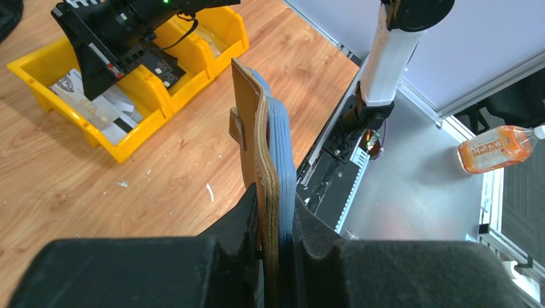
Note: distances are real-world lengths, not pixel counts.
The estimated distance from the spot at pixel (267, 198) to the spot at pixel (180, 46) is 51.1 cm.
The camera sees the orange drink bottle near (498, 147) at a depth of 71.4 cm.
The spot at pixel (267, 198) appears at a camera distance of 8.7 cm.
